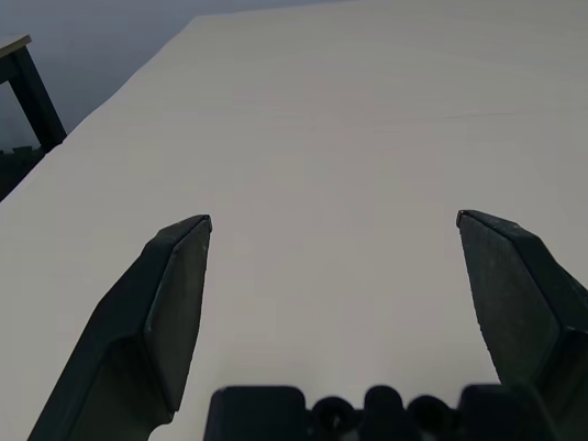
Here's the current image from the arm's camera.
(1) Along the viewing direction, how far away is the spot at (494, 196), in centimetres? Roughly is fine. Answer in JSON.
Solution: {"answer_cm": 30}
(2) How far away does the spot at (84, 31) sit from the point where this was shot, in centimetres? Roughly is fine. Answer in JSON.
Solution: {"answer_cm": 119}
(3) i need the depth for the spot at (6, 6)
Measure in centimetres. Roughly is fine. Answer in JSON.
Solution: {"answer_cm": 121}
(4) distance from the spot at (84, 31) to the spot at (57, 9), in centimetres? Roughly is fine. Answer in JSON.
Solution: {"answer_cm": 9}
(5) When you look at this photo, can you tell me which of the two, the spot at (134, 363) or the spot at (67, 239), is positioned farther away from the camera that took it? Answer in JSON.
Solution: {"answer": "spot at (67, 239)"}
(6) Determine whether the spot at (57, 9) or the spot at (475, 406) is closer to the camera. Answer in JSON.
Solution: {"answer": "spot at (475, 406)"}
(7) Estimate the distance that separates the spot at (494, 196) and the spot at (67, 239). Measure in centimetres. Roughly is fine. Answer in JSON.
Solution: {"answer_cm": 30}
